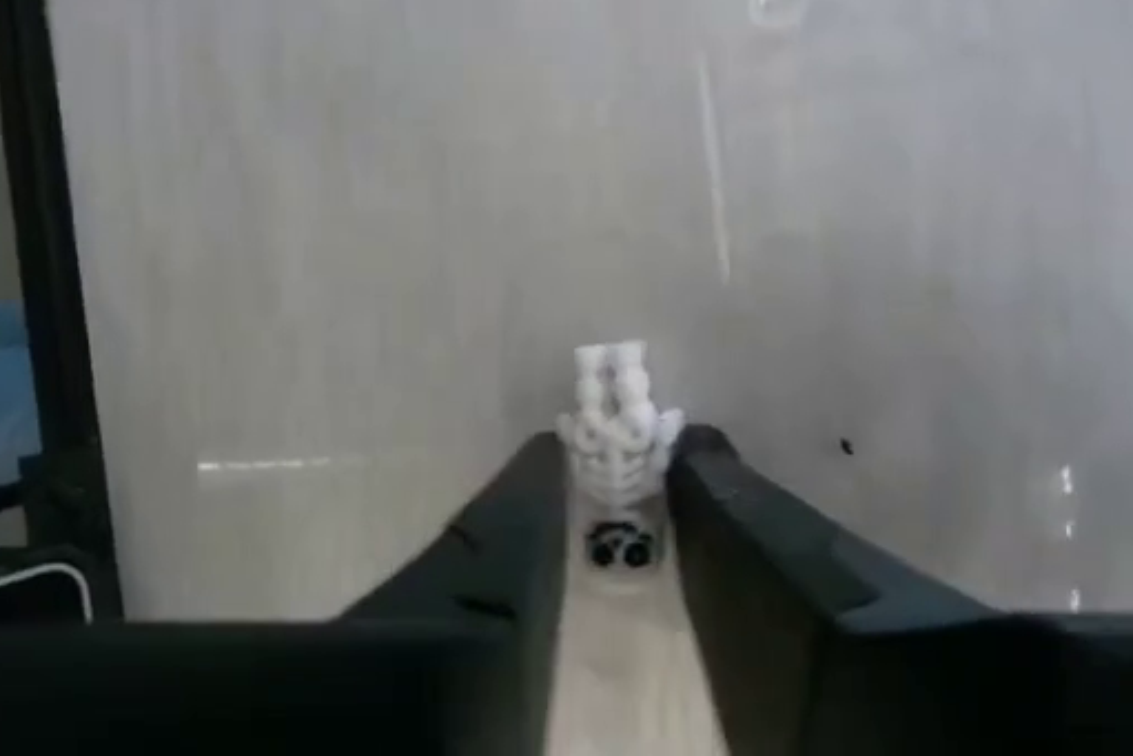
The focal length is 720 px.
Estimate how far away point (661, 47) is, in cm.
9.3
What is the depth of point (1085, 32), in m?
0.078
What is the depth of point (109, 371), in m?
0.130
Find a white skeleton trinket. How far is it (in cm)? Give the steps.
Location: (615, 428)
Edges: (620, 344), (620, 508)
Size in the image = 508 − 344 = 164 px
True size ≈ 2.1 cm
Distance = focal length × true size / size in the image = 720 × 2.1 / 164 = 9.2 cm
